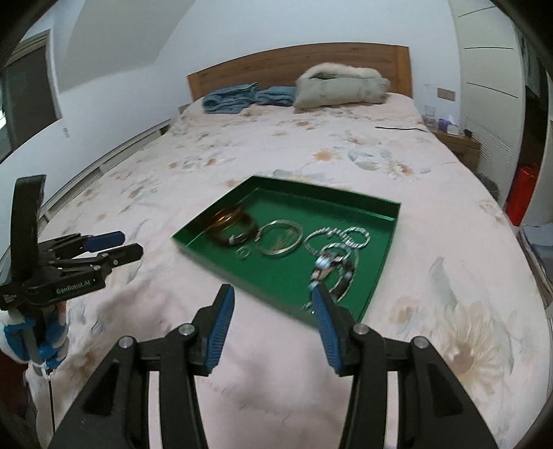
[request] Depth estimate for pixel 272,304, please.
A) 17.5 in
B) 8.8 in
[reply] B)
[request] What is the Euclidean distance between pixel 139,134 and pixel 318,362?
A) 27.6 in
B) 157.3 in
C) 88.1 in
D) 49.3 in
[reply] C)
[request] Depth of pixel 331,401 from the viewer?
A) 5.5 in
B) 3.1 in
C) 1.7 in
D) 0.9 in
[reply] A)
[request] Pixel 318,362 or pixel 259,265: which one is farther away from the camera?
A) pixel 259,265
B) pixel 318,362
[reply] A)
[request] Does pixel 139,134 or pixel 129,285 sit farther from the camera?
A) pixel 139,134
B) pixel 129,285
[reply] A)
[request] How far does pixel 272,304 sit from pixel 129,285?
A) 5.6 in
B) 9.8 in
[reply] B)
